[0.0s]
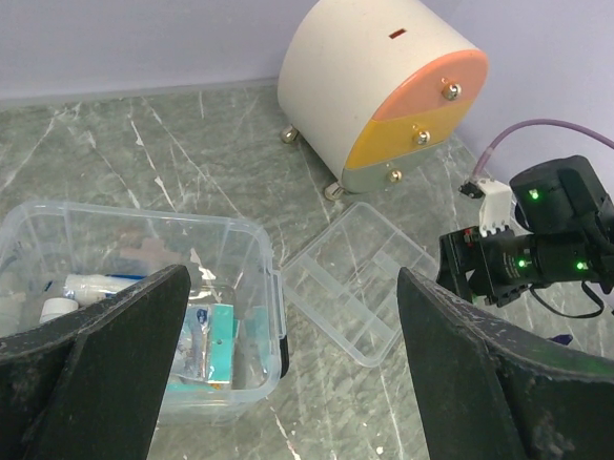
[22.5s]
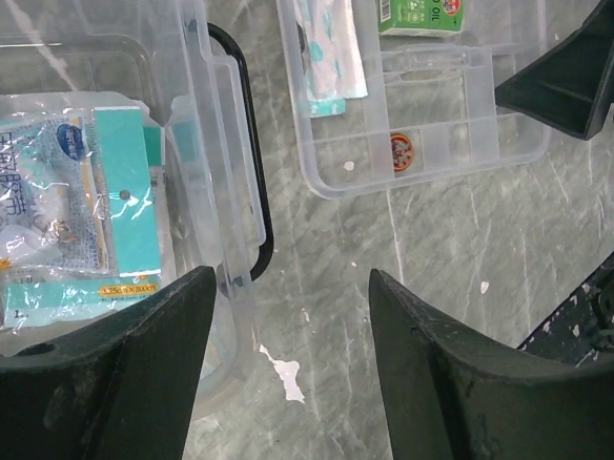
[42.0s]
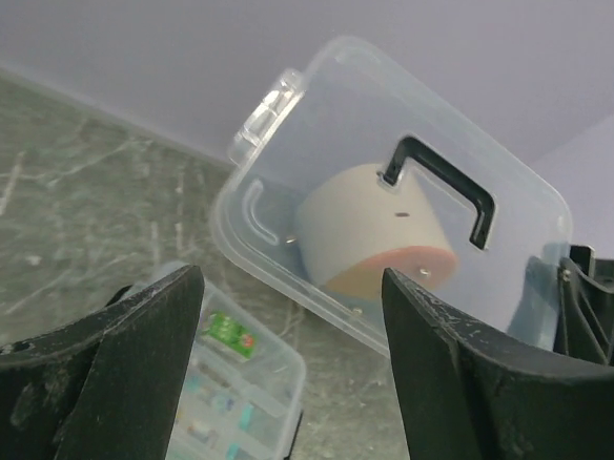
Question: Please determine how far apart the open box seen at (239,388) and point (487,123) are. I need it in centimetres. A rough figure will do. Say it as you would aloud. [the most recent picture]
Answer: Sixty-eight centimetres

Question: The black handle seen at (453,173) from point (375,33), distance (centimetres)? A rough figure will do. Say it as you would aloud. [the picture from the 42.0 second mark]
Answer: Forty-four centimetres

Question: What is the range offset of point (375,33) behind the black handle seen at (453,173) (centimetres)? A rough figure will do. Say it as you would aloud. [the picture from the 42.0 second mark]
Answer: Thirty-six centimetres

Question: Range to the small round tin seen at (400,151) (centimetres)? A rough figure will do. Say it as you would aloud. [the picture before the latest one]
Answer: Twenty-nine centimetres

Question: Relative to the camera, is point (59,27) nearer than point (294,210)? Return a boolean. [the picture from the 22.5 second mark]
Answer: True

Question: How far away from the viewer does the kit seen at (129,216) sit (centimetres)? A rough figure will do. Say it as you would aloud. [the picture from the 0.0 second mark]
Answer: Thirty-six centimetres

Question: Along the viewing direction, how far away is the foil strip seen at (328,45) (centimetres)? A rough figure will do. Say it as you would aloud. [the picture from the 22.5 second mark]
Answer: Twenty-six centimetres

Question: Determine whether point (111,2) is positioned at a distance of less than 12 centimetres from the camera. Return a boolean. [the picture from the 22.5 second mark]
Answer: False

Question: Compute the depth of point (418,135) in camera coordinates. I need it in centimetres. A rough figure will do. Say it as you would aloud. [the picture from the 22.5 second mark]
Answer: Thirty centimetres

